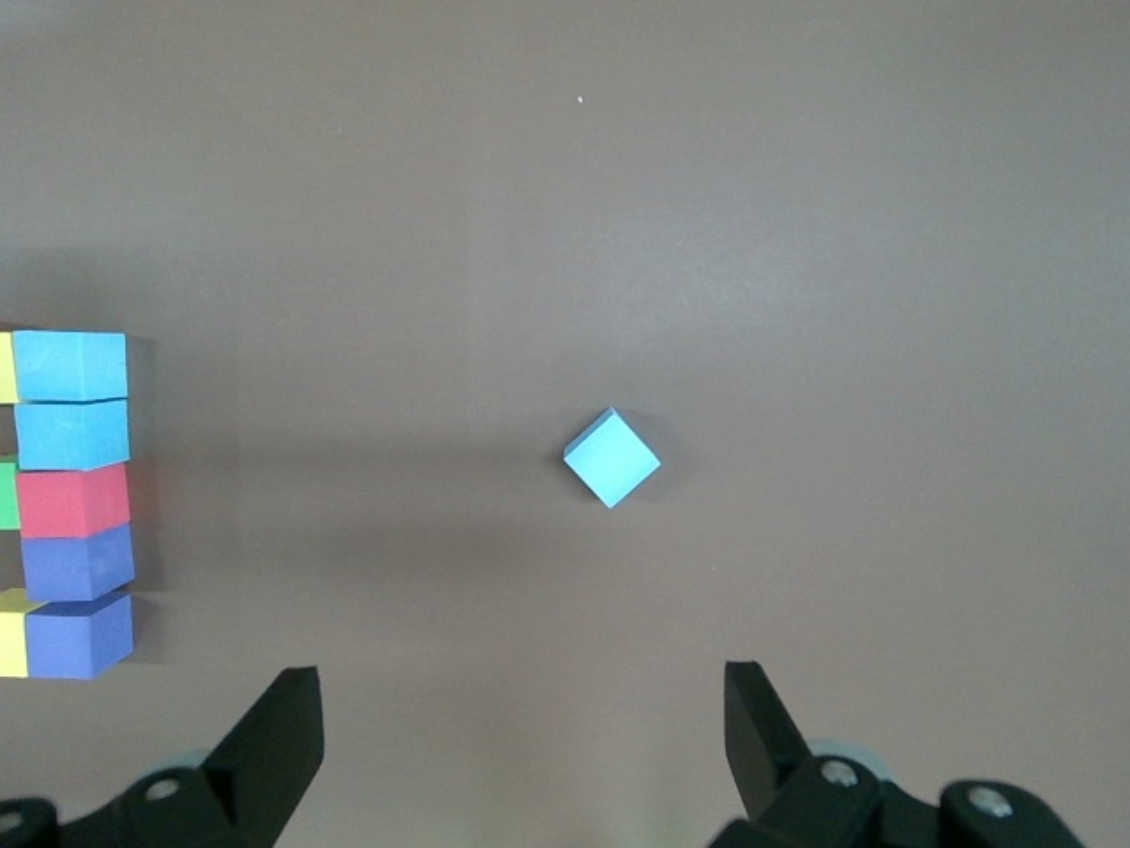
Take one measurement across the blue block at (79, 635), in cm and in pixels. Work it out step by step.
Real size ≈ 7.1 cm
Edge pixels: (77, 602), (83, 680)
Size in pixels = √((83 - 77)² + (680 - 602)²) = 78 px
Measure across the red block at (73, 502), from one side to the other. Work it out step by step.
Real size ≈ 6.0 cm
Edge pixels: (71, 472), (76, 537)
Size in pixels = √((76 - 71)² + (537 - 472)²) = 65 px
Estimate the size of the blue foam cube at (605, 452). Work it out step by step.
Real size ≈ 6.6 cm
Edge pixels: (585, 429), (635, 486)
Size in pixels = √((635 - 585)² + (486 - 429)²) = 76 px
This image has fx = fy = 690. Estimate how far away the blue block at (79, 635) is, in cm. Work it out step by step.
Depth = focal length · real size / size in pixels = 690 · 7.1 / 78 = 62.8 cm
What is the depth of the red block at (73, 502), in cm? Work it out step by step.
Depth = focal length · real size / size in pixels = 690 · 6.0 / 65 = 63.7 cm
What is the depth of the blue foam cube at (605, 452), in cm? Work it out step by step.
Depth = focal length · real size / size in pixels = 690 · 6.6 / 76 = 59.9 cm
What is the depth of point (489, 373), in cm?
64.1
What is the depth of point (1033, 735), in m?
0.673
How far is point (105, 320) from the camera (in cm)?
64.5
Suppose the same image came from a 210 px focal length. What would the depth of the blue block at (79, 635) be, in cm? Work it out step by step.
Depth = focal length · real size / size in pixels = 210 · 7.1 / 78 = 19.1 cm
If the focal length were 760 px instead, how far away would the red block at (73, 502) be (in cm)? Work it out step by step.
Depth = focal length · real size / size in pixels = 760 · 6.0 / 65 = 70.2 cm
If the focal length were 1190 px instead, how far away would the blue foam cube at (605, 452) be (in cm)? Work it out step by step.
Depth = focal length · real size / size in pixels = 1190 · 6.6 / 76 = 103.3 cm
